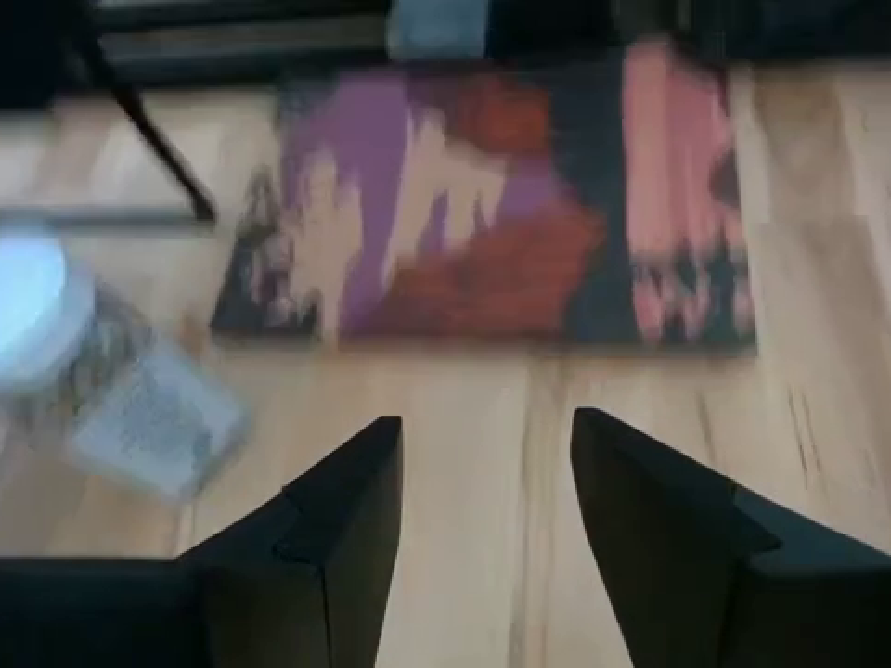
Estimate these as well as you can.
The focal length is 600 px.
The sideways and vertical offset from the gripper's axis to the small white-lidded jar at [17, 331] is 11.0 cm to the left and 0.9 cm up.
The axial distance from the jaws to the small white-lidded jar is 3.8 cm.
